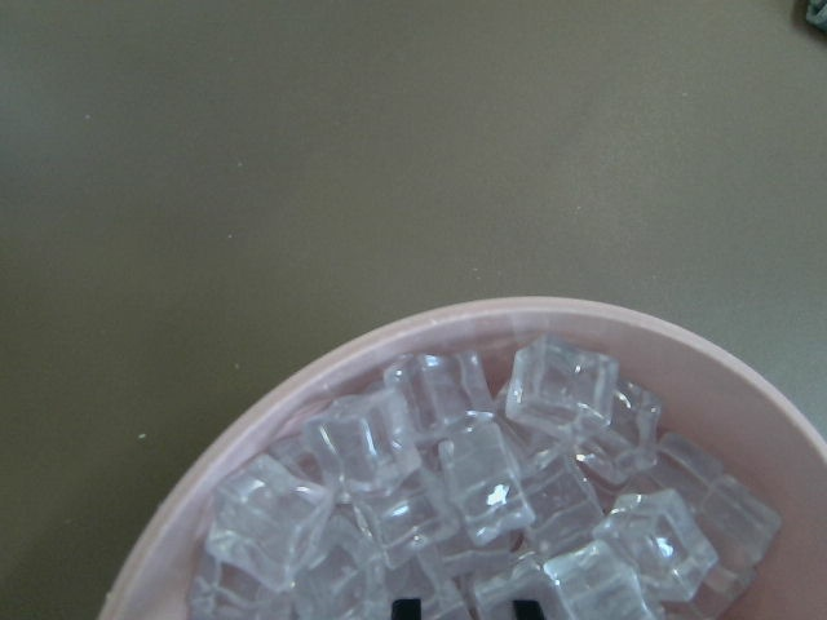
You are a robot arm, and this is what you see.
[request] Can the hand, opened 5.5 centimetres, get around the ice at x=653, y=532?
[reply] Yes.
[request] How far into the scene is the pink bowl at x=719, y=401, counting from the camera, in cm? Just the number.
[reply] 16.4
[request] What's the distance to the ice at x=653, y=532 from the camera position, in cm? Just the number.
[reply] 17.7
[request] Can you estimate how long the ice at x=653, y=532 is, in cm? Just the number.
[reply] 3.3
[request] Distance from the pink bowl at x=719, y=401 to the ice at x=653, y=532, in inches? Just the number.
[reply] 1.8
